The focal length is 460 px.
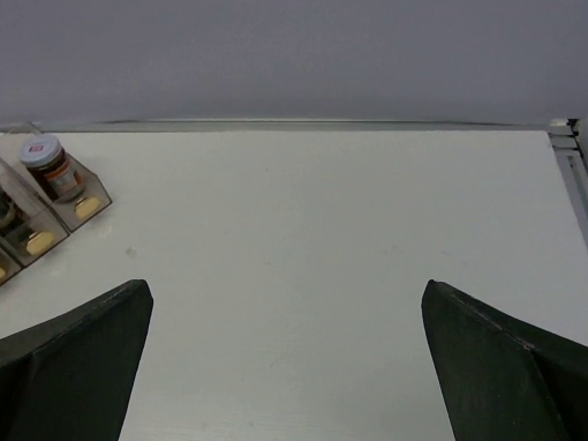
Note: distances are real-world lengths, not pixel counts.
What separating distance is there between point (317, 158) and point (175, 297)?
0.308 meters

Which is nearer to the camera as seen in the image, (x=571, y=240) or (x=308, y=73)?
(x=571, y=240)

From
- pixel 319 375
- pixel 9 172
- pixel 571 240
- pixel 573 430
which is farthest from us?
pixel 9 172

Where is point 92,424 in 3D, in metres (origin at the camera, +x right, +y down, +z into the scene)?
(-0.048, 0.048, 0.105)

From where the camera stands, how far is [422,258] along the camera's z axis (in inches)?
23.49

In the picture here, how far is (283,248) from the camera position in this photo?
24.62 inches

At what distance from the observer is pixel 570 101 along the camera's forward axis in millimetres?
723

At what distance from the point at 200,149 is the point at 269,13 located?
243 millimetres

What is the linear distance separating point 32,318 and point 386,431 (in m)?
0.469

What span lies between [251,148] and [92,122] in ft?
1.146

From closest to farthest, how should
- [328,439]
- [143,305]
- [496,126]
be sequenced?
[143,305] < [328,439] < [496,126]

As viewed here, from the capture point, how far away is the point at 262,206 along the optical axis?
2.216 feet

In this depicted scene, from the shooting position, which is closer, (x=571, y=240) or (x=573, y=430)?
(x=573, y=430)

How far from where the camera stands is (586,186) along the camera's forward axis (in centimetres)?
67.2

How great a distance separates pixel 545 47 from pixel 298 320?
0.522 metres

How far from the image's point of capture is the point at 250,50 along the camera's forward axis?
0.711 m

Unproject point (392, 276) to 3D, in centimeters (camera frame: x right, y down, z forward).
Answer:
(12.6, 7.1, 58.3)

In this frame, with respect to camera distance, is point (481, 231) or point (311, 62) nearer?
point (481, 231)

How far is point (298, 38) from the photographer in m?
0.686

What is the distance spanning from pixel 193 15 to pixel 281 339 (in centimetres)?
48.5

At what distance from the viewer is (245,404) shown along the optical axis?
0.499 m

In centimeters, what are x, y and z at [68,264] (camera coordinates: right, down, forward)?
(-32.3, 6.4, 63.9)

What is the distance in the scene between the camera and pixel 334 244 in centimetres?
62.2
